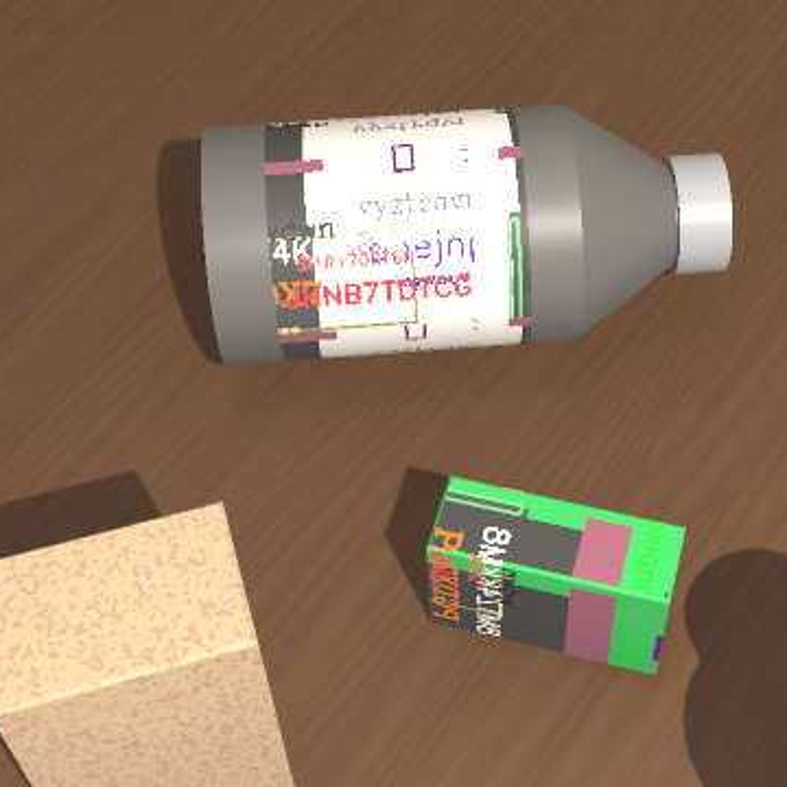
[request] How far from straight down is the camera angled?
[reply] ~35 degrees
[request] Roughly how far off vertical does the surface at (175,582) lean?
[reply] ~90 degrees
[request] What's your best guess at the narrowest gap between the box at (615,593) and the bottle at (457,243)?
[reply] ~4.6 cm
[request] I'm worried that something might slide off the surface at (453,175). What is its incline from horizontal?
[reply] ~15 degrees
